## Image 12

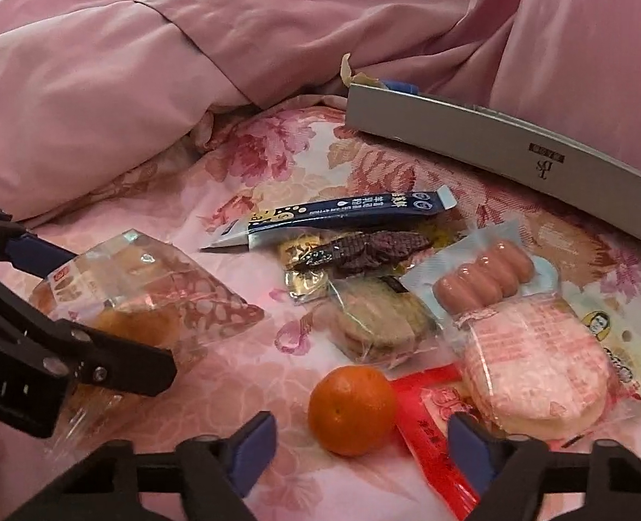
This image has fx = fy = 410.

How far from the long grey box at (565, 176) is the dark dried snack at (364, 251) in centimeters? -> 13.2 cm
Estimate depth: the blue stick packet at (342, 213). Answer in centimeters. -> 26.1 cm
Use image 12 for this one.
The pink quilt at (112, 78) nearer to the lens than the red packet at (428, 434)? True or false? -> False
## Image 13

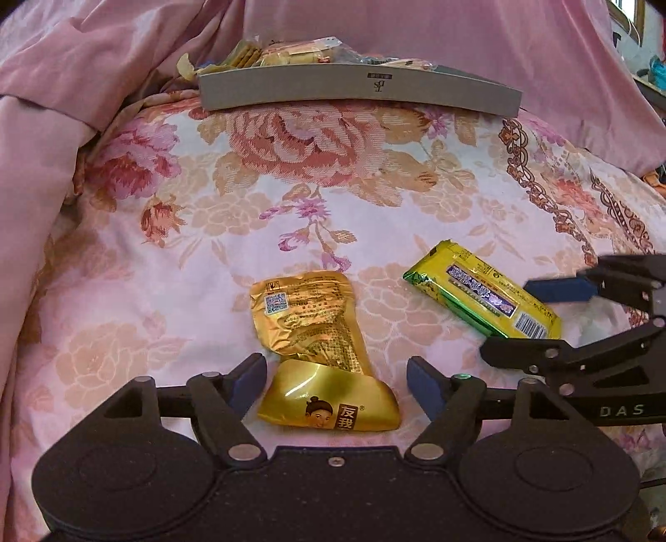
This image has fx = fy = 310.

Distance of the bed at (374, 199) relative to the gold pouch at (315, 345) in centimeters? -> 15.2 cm
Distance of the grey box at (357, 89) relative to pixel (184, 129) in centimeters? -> 16.6 cm
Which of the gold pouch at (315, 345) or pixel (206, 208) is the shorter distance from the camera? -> The gold pouch at (315, 345)
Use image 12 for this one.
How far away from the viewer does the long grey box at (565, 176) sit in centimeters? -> 20.9 cm
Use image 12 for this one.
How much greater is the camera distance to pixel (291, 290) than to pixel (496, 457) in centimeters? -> 15.8 cm
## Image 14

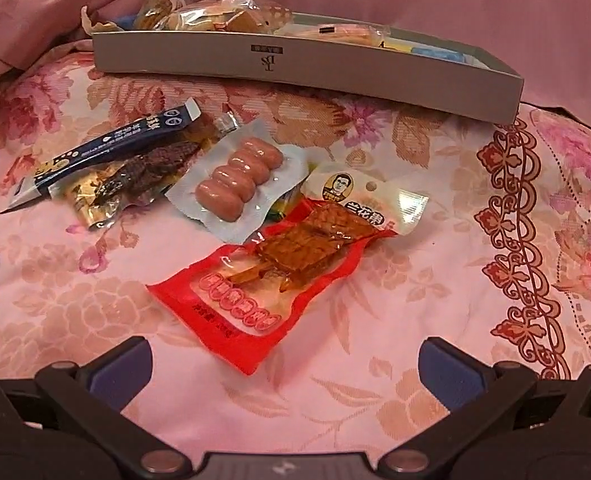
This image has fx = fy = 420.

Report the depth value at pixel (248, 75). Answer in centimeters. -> 28.7 cm
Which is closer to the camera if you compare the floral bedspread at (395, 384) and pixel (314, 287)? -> The floral bedspread at (395, 384)
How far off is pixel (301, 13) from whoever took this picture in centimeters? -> 47.7 cm
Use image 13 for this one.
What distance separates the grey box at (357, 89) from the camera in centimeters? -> 24.6 cm
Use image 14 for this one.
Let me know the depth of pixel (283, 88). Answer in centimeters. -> 29.8 cm
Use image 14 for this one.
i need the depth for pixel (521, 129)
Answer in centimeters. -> 28.3 cm
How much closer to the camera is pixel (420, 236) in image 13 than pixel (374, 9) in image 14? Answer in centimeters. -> 24.6 cm
